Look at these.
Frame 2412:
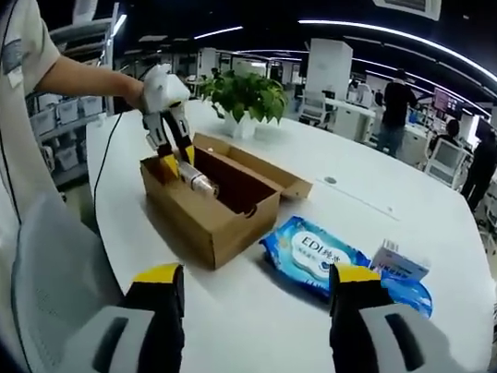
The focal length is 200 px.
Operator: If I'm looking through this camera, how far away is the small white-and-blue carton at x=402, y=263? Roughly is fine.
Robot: About 0.24 m.
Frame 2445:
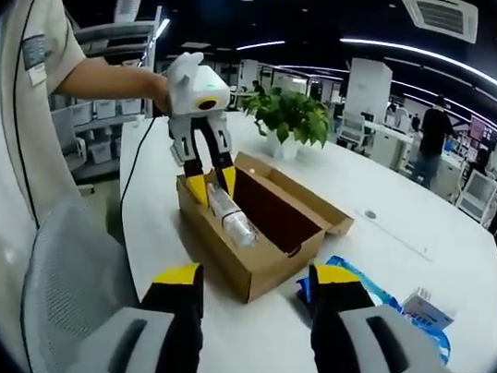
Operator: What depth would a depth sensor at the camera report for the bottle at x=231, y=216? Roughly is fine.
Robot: About 0.22 m from the camera.
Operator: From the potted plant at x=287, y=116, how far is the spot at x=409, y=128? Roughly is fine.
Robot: About 5.34 m.
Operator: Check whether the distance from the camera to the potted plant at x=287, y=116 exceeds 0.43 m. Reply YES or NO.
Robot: YES
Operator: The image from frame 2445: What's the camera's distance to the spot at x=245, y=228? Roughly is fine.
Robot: 0.21 m or so.
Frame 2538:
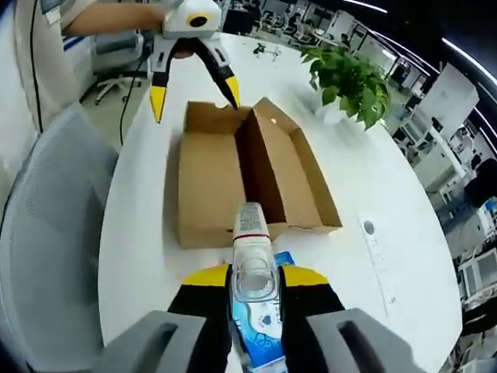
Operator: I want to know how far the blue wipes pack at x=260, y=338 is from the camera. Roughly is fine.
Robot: About 0.22 m from the camera.
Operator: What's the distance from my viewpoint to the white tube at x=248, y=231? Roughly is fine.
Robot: Approximately 0.15 m.
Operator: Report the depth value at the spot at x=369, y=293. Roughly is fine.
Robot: Roughly 0.32 m from the viewpoint.
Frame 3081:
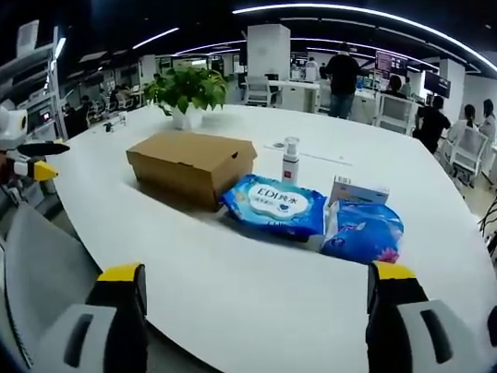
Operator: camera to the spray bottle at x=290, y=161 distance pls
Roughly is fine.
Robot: 0.37 m, roughly.
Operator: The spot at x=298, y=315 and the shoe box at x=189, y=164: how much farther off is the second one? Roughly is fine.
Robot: Something like 0.15 m.
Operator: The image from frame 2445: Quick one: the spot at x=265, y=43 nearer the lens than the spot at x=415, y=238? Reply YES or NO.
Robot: NO
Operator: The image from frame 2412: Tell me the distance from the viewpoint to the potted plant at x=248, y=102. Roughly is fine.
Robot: Approximately 0.71 m.
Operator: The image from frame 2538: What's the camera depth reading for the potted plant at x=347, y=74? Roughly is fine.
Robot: That's 0.48 m.
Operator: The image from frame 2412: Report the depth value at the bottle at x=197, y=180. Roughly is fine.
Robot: I'd say 0.33 m.
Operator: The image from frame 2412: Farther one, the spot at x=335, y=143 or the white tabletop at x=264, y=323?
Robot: The more distant is the spot at x=335, y=143.
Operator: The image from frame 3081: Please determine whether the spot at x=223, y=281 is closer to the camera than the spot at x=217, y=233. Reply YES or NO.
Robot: YES
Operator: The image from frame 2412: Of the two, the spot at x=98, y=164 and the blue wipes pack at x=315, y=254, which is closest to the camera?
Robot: Looks like the blue wipes pack at x=315, y=254.
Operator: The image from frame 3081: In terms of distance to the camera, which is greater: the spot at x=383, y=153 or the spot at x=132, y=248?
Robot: the spot at x=383, y=153
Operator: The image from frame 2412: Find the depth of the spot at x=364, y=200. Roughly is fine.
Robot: Looks like 0.49 m.
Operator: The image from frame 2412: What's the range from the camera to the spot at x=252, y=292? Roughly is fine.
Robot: 0.27 m from the camera.
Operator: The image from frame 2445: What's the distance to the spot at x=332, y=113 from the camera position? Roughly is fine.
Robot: The depth is 5.00 m.
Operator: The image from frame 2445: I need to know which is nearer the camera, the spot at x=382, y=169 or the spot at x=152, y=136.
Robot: Should be the spot at x=382, y=169.
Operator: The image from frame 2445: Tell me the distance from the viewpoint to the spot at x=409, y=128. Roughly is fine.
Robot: About 3.74 m.
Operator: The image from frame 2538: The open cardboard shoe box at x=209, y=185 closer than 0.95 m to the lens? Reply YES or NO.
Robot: YES
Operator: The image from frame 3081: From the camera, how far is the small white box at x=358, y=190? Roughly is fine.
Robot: The camera is 0.33 m from the small white box at x=358, y=190.
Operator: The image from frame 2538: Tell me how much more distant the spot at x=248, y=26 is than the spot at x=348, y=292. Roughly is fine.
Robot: 1.78 m more distance.
